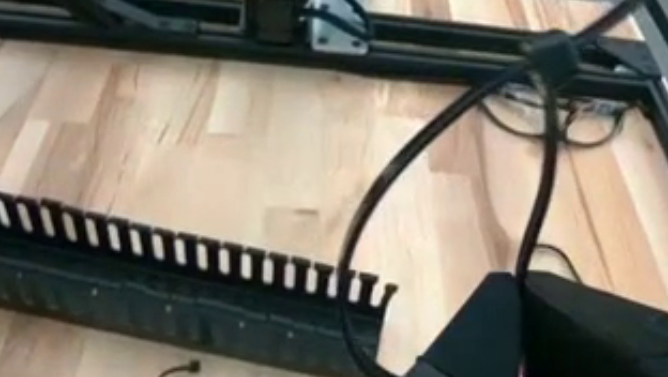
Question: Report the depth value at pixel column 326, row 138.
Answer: That's 0.580m.

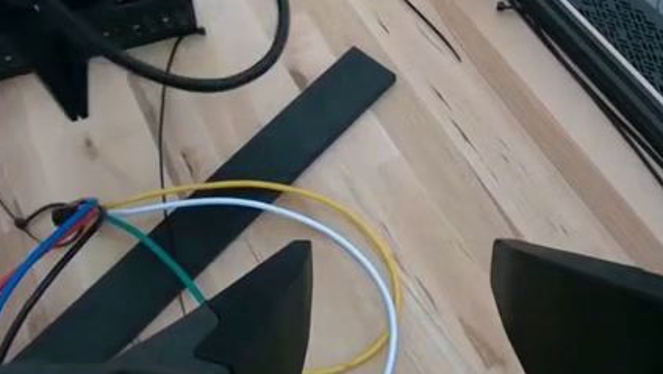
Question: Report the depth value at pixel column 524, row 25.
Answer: That's 0.465m.

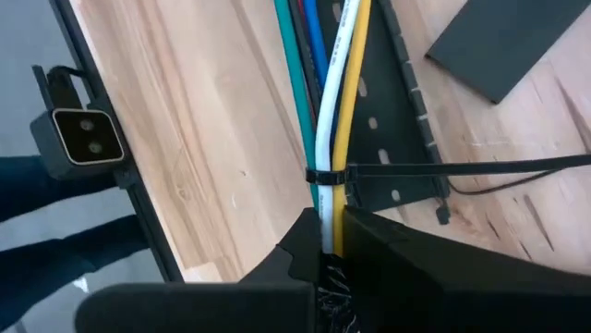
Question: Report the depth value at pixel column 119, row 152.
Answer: That's 0.256m.

